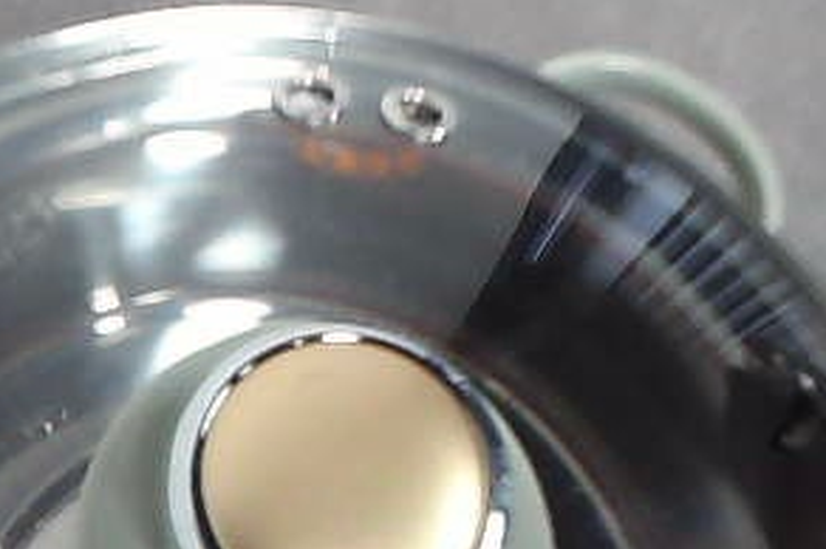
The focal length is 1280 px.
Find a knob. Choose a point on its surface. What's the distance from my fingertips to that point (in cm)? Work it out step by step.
Where the fingertips would meet: at (353, 385), depth ≈ 13.3 cm
Knob: at (349, 496), depth ≈ 17.4 cm
Forward = object depth - fingertip depth = 17.4 - 13.3 = 4.1 cm
Right of the fingertips ≈ -0.1 cm
Down from the fingertips ≈ 2.3 cm
Straight-line distance = √(forward² + right² + down²) = √(4.1² + (-0.1)² + 2.3²) = 4.7 cm
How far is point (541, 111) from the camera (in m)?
0.285
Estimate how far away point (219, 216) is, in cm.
29.1
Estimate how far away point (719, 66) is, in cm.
48.0
